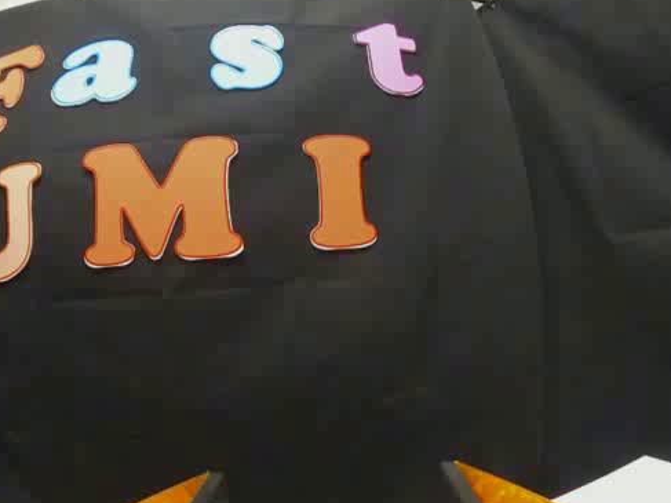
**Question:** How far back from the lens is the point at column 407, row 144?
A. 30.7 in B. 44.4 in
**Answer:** B. 44.4 in

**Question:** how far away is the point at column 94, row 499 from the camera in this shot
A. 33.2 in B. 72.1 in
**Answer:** A. 33.2 in

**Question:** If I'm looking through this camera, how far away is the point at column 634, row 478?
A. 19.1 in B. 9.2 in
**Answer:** A. 19.1 in

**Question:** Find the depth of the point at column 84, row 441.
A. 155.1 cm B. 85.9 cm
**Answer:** B. 85.9 cm

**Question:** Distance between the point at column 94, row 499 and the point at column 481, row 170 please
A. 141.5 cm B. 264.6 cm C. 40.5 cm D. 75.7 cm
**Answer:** A. 141.5 cm

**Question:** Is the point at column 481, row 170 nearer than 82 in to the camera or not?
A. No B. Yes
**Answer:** B. Yes

